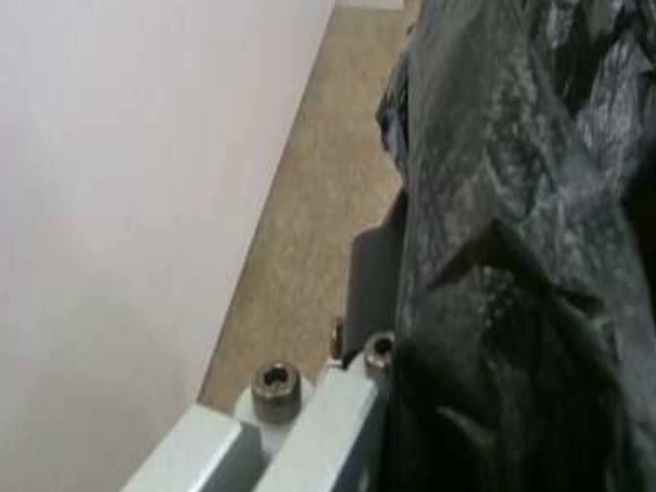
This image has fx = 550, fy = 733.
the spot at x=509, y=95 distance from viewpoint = 90 mm.
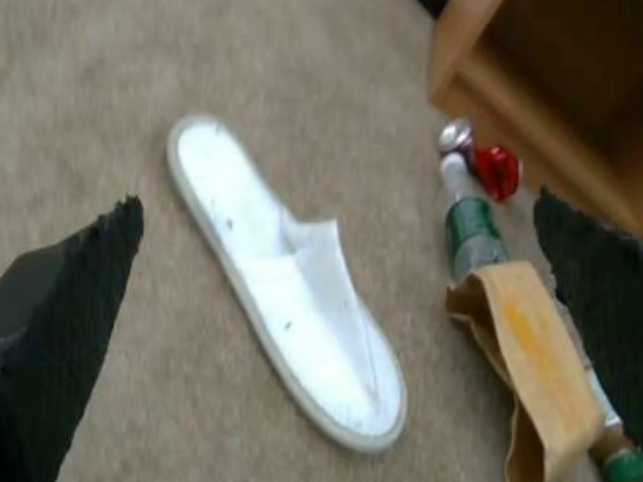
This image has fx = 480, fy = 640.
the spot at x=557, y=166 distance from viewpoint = 795 mm.
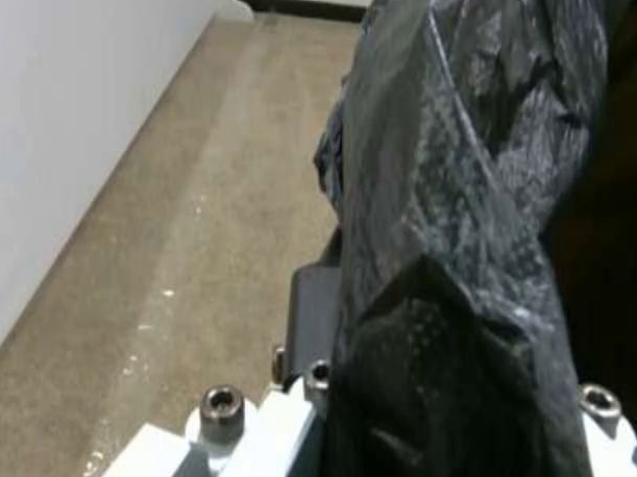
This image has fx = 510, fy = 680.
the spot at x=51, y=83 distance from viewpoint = 753 mm.
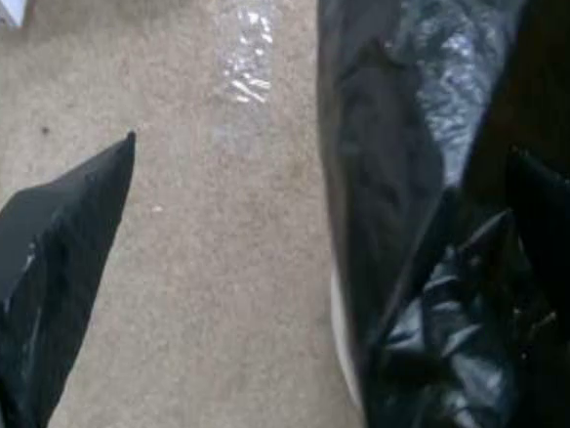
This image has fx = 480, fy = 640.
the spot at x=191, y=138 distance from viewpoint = 400 mm.
